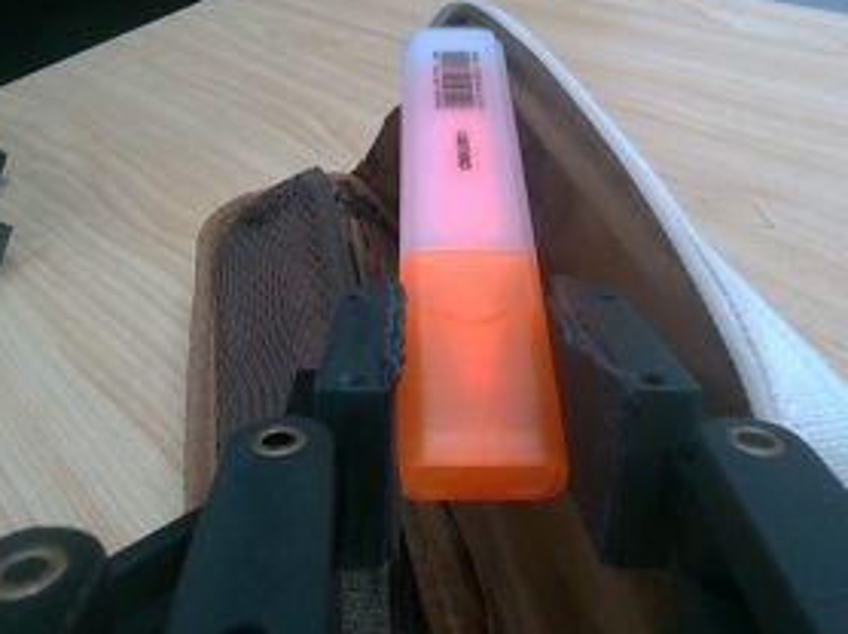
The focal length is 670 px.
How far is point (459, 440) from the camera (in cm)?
8.5
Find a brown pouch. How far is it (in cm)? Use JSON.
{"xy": [294, 227], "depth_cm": 21.5}
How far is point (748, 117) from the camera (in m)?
0.330
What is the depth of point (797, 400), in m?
0.089
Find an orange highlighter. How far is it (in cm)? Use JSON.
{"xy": [480, 431], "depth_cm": 8.6}
